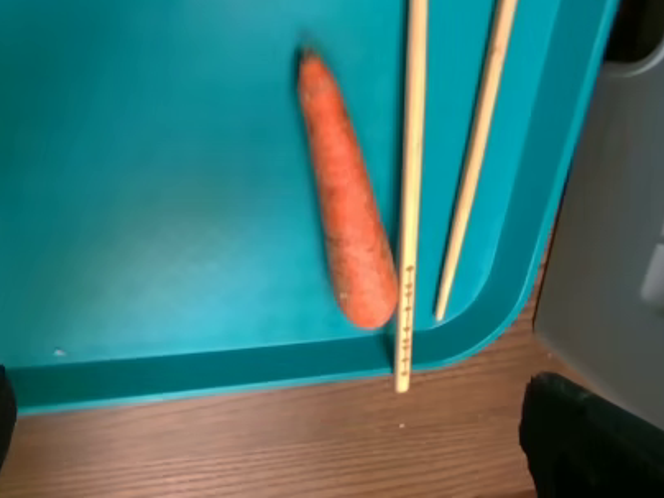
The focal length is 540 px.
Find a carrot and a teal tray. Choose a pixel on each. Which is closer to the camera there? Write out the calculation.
Carrot: pixel (357, 242), depth ≈ 22.4 cm
Teal tray: pixel (28, 56), depth ≈ 19.0 cm
Depths: 19.0 < 22.4
Answer: teal tray
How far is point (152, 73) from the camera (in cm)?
20.1
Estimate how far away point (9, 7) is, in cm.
18.2
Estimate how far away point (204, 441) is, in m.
0.292
